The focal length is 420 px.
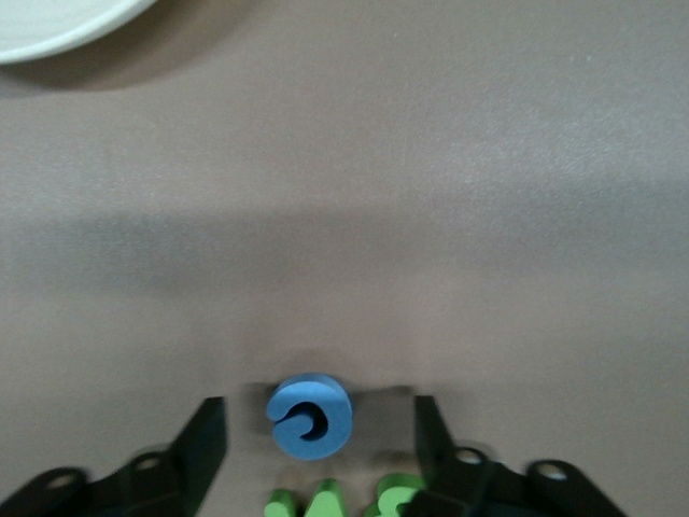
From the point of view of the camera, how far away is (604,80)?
0.144m

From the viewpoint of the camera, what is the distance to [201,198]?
0.513 ft

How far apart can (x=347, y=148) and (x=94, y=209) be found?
0.328ft

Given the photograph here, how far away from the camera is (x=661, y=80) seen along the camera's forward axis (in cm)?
14.3

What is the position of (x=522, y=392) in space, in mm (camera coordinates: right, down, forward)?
(68, 51, 159)

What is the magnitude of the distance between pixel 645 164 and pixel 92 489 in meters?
0.199

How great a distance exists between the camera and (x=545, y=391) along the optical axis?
15.9 cm

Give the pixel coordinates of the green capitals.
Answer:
[324,504]

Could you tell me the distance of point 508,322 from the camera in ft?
0.512

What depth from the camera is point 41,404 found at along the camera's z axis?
17.0cm

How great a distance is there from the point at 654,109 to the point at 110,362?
224mm

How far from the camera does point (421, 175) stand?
151mm

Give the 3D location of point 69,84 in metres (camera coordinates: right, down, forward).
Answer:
(-0.103, -0.065, 0.154)

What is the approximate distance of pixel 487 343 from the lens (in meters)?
0.157

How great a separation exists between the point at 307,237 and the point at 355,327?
3.9cm
